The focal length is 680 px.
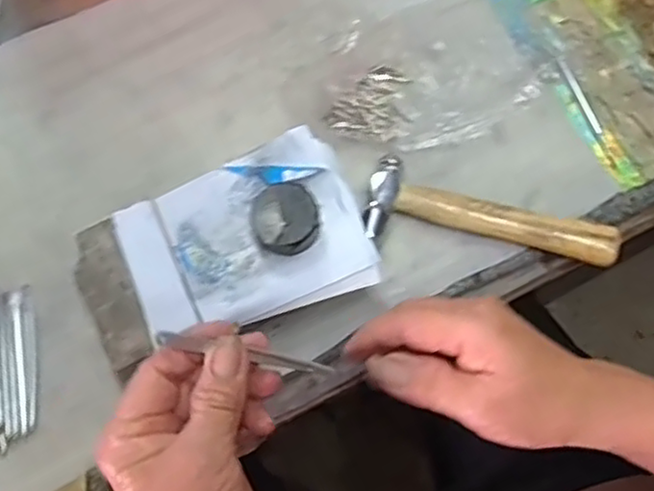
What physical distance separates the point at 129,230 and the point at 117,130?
3.94 inches

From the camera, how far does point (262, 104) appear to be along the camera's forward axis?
469 mm

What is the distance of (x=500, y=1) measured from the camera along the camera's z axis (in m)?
0.484

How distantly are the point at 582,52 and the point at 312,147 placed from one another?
21.1cm

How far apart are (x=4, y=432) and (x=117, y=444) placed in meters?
0.161

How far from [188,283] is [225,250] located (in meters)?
0.028

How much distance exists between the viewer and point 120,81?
484 millimetres

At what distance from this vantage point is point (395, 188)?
439 millimetres

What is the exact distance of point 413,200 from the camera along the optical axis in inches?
17.23

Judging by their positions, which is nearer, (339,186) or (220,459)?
(220,459)

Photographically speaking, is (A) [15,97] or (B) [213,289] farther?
(A) [15,97]

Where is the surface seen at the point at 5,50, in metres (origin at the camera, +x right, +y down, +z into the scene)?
(-0.230, -0.139, 0.488)

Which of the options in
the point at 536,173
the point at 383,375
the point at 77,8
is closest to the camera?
the point at 383,375

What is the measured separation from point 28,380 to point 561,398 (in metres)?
0.312

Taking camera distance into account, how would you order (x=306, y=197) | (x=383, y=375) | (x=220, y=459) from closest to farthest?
(x=220, y=459) → (x=383, y=375) → (x=306, y=197)

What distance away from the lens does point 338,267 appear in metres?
0.394

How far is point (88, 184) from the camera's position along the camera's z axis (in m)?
0.462

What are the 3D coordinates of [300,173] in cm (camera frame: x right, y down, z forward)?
(-1.5, -4.2, 39.9)

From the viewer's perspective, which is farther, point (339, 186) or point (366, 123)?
point (366, 123)

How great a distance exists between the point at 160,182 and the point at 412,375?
0.759 feet

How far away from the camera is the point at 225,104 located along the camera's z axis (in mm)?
473

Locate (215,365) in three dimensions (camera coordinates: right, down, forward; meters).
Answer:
(-0.049, 0.053, 0.301)

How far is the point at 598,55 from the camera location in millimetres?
477
